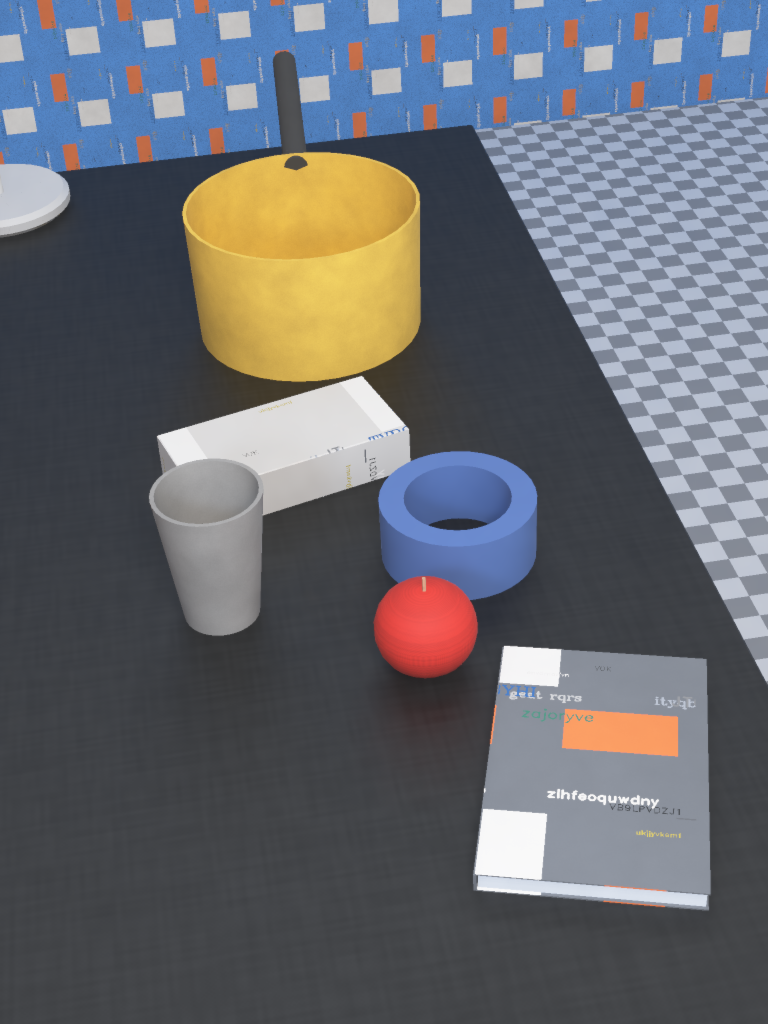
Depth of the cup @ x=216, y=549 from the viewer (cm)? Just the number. 105
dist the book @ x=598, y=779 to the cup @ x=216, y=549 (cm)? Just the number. 28
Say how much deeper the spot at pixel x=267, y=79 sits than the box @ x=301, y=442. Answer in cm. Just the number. 238
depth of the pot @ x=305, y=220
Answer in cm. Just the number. 148
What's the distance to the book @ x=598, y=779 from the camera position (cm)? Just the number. 97
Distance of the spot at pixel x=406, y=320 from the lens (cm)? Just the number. 138
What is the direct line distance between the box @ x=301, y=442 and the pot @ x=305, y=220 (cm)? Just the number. 34
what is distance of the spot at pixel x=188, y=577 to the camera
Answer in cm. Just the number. 107
